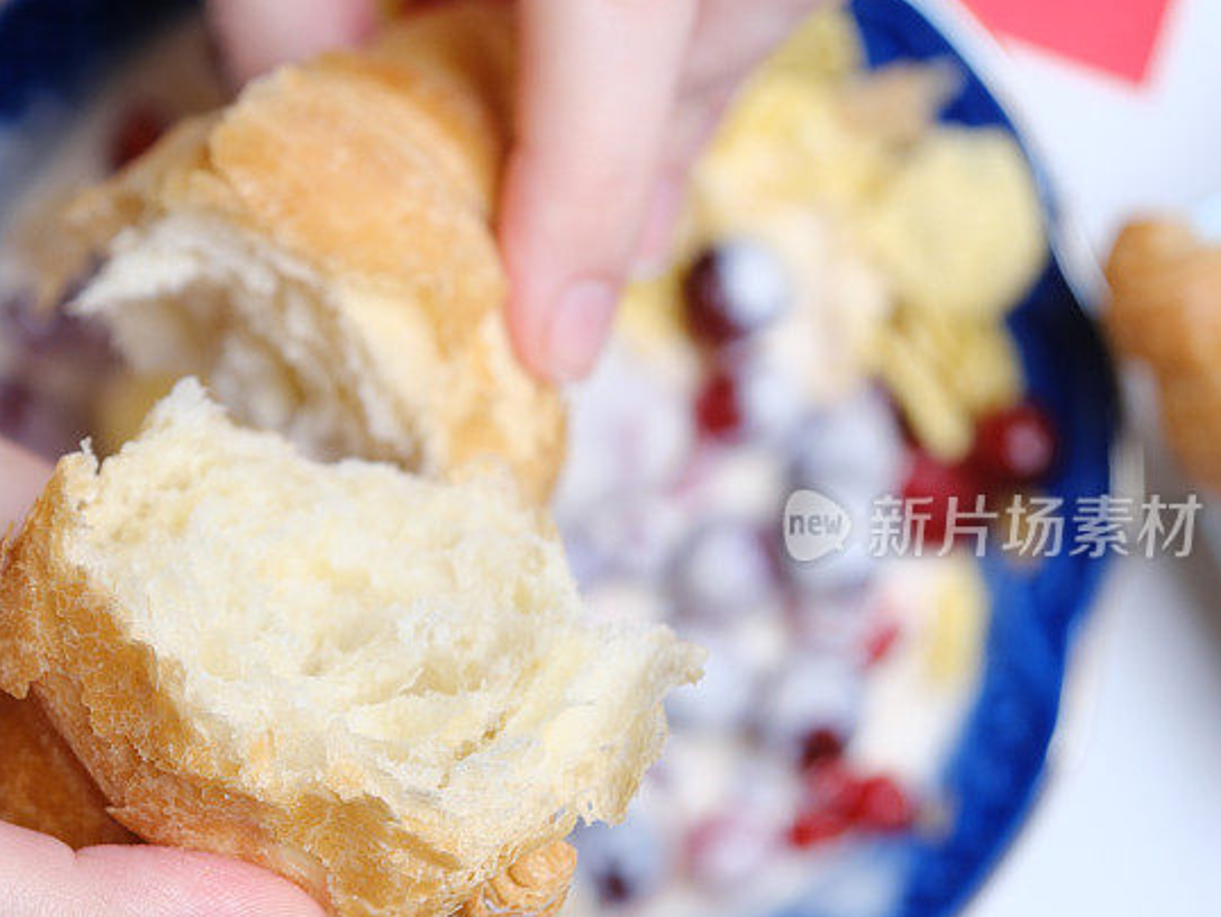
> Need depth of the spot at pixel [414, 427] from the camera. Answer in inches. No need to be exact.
Its depth is about 9 in.
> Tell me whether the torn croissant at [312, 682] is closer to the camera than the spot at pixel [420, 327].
yes
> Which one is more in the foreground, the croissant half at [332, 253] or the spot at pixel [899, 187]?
The nearer one is the croissant half at [332, 253].
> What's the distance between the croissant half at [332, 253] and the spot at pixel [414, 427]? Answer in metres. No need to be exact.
Estimated: 0.02 m.
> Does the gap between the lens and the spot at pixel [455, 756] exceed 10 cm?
yes
